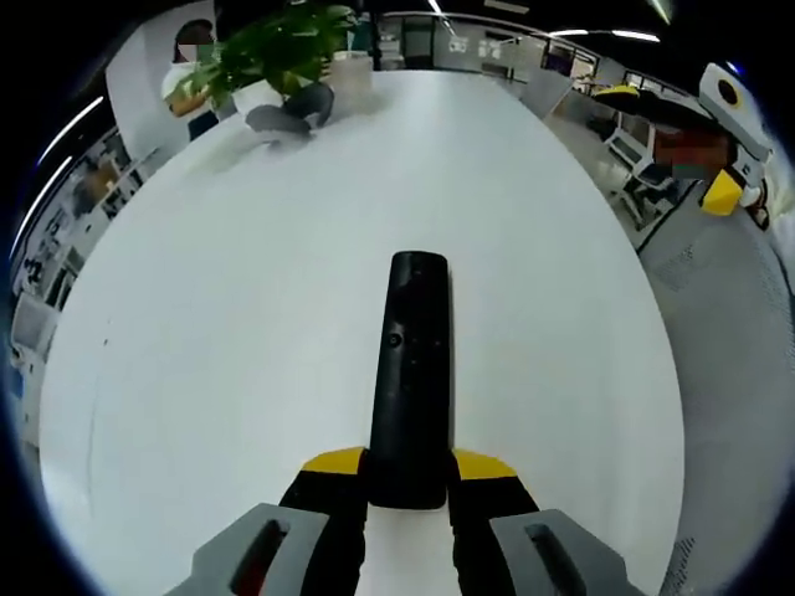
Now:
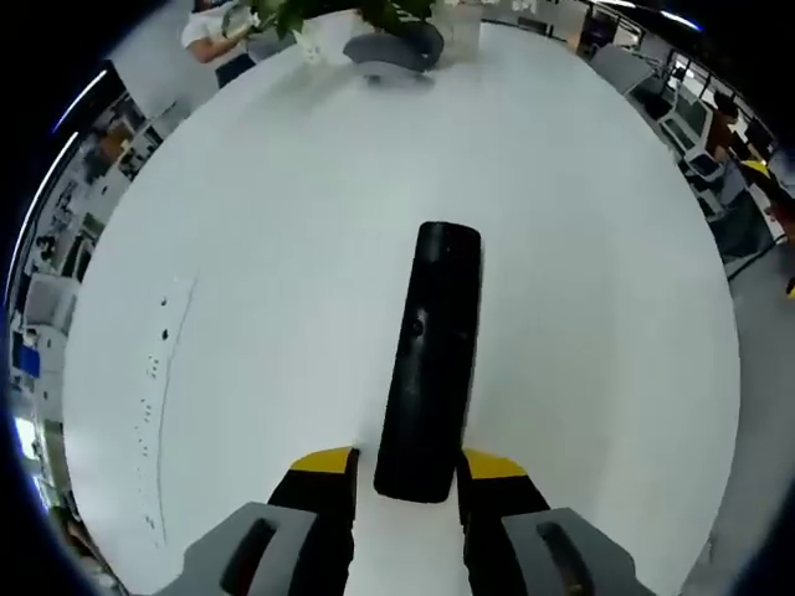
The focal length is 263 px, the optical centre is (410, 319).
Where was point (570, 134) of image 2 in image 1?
[418, 155]
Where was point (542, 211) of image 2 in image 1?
[339, 226]
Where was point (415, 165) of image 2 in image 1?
[259, 212]
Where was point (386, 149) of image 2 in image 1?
[248, 203]
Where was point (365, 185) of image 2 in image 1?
[225, 233]
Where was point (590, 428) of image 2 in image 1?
[345, 417]
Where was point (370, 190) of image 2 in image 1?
[226, 236]
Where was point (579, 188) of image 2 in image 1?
[395, 198]
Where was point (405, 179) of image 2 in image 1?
[248, 224]
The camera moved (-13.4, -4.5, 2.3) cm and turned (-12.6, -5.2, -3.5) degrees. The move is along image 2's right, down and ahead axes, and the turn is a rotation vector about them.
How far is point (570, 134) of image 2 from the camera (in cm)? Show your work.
Same point in image 1: (418, 155)
Lens distortion: too large to triangulate
Depth by eye ~ 19.9 cm
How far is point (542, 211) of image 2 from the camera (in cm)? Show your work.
Same point in image 1: (339, 226)
Lens distortion: too large to triangulate
Depth by eye ~ 16.6 cm
